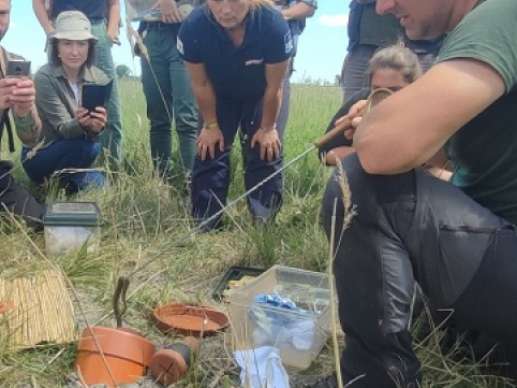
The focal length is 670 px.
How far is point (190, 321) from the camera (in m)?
2.45
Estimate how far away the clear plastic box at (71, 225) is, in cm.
320.9
